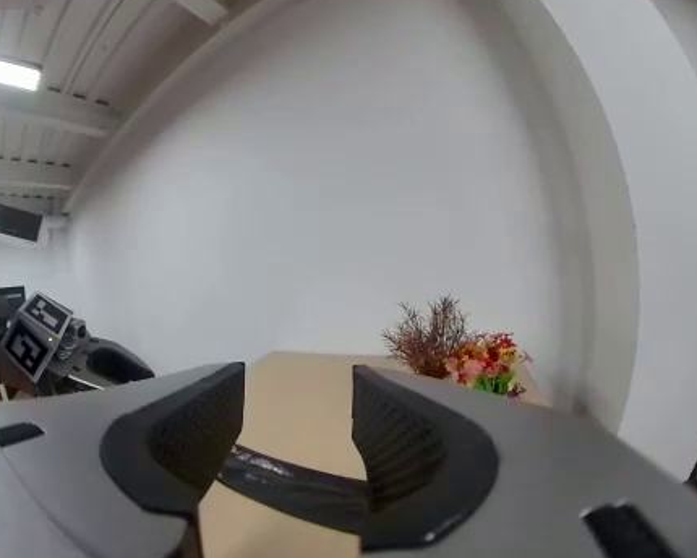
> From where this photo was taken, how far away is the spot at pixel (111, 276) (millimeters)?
1652
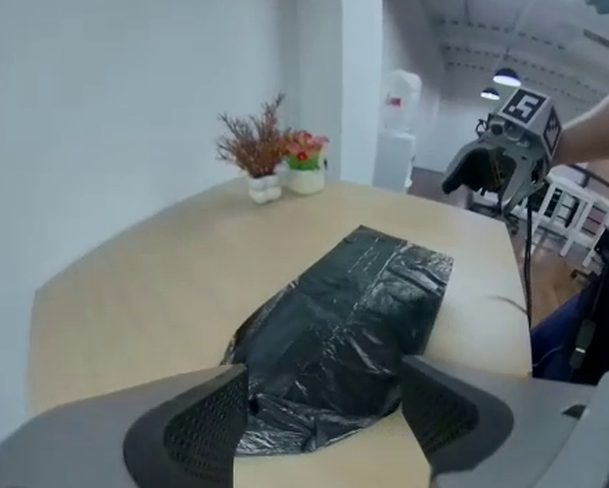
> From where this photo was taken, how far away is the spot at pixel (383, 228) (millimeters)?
469
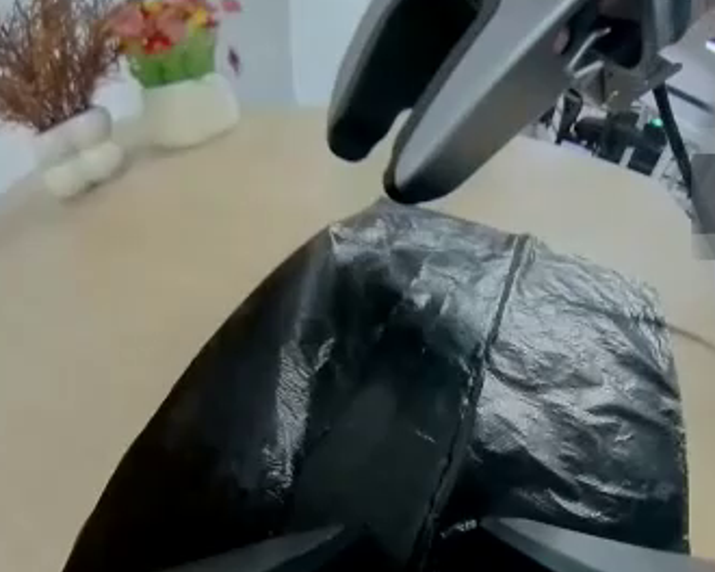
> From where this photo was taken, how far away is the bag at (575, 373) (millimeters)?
113
